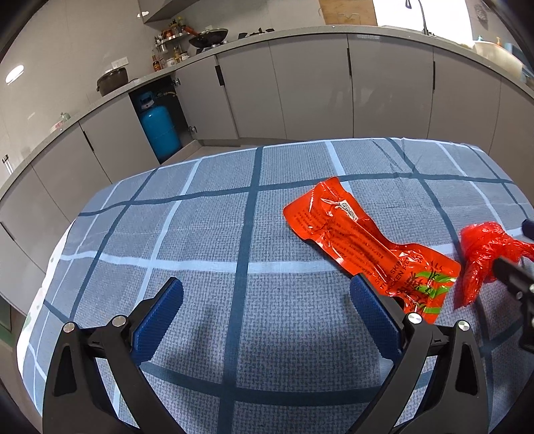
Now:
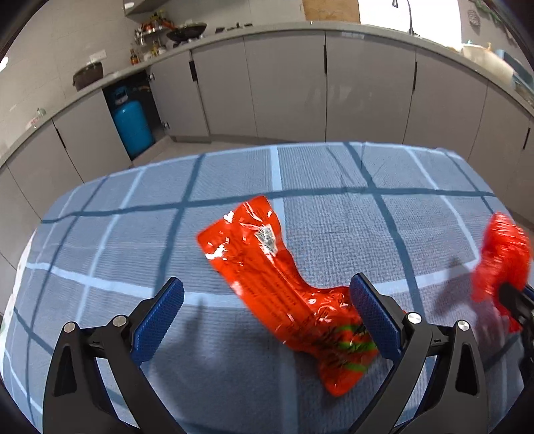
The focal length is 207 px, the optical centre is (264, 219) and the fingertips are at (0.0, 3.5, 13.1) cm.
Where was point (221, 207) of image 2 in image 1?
[294, 189]
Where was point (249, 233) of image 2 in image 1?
[330, 207]
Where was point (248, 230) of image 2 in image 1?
[329, 204]
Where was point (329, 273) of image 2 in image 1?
[397, 238]
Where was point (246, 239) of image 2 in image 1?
[328, 212]
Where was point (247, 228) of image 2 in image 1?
[327, 203]
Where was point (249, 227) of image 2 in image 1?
[329, 202]
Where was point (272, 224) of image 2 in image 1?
[347, 200]
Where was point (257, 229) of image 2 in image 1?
[336, 204]
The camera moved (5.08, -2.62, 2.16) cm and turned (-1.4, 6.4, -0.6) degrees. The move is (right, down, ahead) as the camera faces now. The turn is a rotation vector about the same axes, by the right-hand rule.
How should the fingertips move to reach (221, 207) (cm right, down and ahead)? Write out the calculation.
In image 1: (294, 189)
Lens distortion: small
Without the rotation = (294, 189) rotated by (1.4, -6.4, 0.6) degrees = (271, 184)
Disparity in x = 271 - 221 = 50 px
Pixels from centre = 271 - 264 = 7 px
Depth = (focal length × move right - pixels from centre × move ahead) / disparity = (207 × 5.08 - 7 × 2.16) / 50 = (1051.56 - 15.12) / 50 = 1036.44 / 50 = 20.7 cm
Right of the camera = (x - centre x) × depth / focal length = (221 - 264) × 20.7 / 207 = -4.3 cm
Down from the camera = (y - centre y) × depth / focal length = (207 - 219) × 20.7 / 207 = -1.2 cm
Offset = (right, down, depth) - fingertips = (-4.3, -1.2, 20.7) - (0.0, 3.5, 13.1) = (-4.3, -4.7, 7.6) cm
Would the fingertips close on that exact spot? no
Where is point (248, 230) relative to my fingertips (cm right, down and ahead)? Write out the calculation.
In image 1: (329, 204)
Lens distortion: small
Without the rotation = (329, 204) rotated by (1.4, -6.4, 0.6) degrees = (305, 200)
Disparity in x = 305 - 248 = 57 px
Pixels from centre = 305 - 264 = 41 px
Depth = (focal length × move right - pixels from centre × move ahead) / disparity = (207 × 5.08 - 41 × 2.16) / 57 = (1051.56 - 88.56) / 57 = 963 / 57 = 16.9 cm
Right of the camera = (x - centre x) × depth / focal length = (248 - 264) × 16.9 / 207 = -1.3 cm
Down from the camera = (y - centre y) × depth / focal length = (230 - 219) × 16.9 / 207 = 0.9 cm
Offset = (right, down, depth) - fingertips = (-1.3, 0.9, 16.9) - (0.0, 3.5, 13.1) = (-1.3, -2.6, 3.8) cm
Would the fingertips close on that exact spot? no
